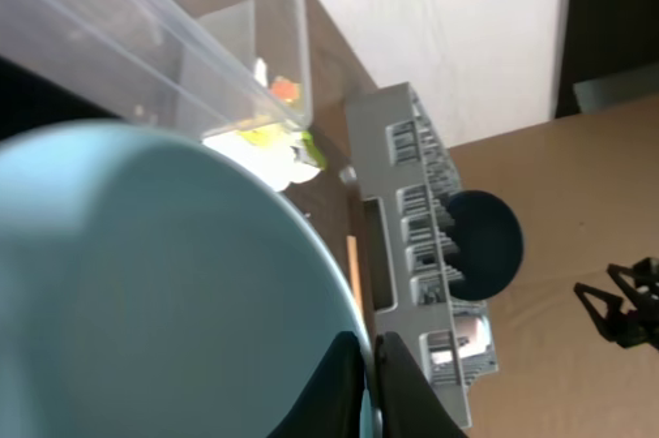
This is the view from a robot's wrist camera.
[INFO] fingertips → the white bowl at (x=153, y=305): 0.076m
